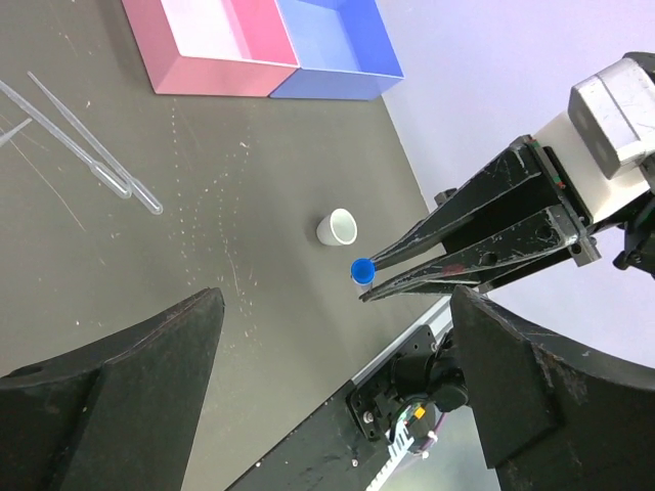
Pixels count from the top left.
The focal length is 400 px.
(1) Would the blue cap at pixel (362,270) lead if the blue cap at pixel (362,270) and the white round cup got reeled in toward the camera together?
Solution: Yes
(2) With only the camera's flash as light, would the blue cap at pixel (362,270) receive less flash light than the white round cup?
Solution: No
